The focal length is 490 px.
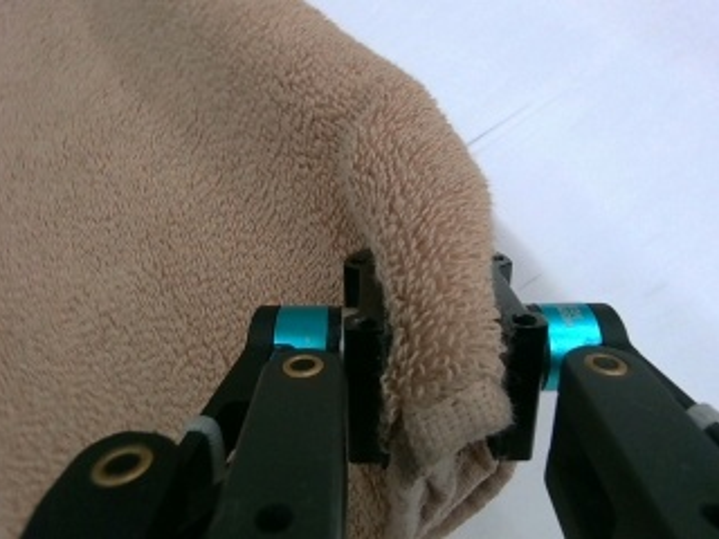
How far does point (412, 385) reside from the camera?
8.3 centimetres

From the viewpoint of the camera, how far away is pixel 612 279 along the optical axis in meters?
0.16

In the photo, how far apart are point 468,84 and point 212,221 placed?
4.71 inches

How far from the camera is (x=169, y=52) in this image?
0.641ft

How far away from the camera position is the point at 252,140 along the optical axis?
0.558 feet

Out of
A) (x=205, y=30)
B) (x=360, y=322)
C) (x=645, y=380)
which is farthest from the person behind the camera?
(x=205, y=30)

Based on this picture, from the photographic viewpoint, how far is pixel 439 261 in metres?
0.09

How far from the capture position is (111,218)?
189 millimetres

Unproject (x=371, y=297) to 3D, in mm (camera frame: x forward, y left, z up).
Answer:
(95, -2, -5)

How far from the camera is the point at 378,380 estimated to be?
0.279 ft

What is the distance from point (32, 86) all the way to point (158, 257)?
11.8 centimetres

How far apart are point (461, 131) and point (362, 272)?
4.49 inches

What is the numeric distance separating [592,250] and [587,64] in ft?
0.29

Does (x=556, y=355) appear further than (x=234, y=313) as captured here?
No

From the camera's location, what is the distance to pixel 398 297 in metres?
0.09

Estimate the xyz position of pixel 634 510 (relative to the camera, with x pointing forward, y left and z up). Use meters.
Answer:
(0.049, -0.028, -0.025)

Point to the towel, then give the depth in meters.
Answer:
(124,203), 0.190 meters

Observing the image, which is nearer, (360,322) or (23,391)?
(360,322)
